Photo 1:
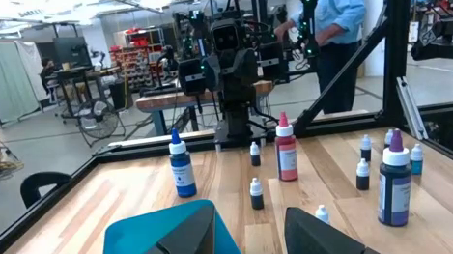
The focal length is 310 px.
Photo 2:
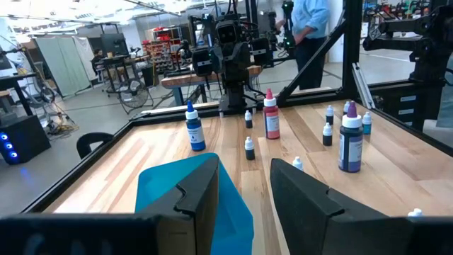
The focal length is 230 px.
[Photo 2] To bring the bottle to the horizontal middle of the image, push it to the left.
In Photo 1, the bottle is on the right.
